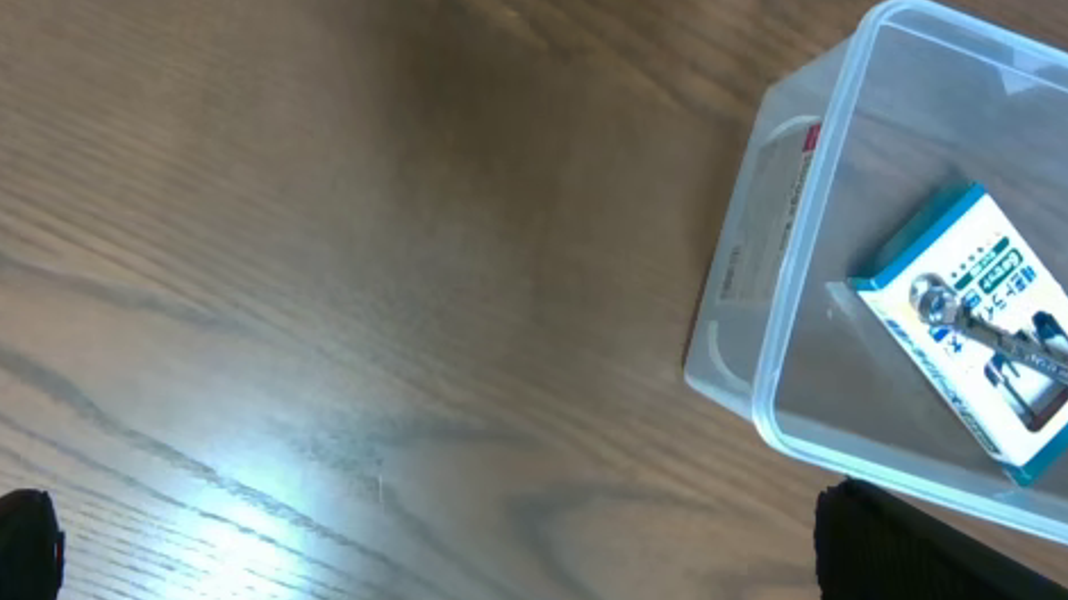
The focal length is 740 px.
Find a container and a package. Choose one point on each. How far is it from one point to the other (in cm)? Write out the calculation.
Container: at (944, 101), depth ~ 36.8 cm
Package: at (1025, 414), depth ~ 36.2 cm
Difference across the image ~ 16.1 cm
Depth difference = 36.8 - 36.2 = 0.6 cm
Total distance = sqrt(difference across the image**2 + depth difference**2) = sqrt(16.1**2 + 0.6**2) = 16.1 cm
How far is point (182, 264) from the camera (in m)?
0.343
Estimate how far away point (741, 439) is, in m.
0.376
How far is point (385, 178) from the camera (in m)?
0.357
